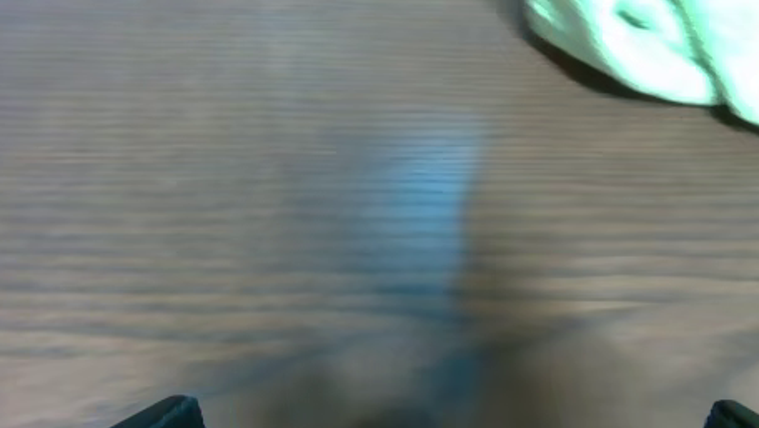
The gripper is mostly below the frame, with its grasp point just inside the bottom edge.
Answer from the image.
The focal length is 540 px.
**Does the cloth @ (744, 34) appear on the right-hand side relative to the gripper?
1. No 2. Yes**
2

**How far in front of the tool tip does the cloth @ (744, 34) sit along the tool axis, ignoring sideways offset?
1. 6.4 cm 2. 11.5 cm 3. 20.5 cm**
3

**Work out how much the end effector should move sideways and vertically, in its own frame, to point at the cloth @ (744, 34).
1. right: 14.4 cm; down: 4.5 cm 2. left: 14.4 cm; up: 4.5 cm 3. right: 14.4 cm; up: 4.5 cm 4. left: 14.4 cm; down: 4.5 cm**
3

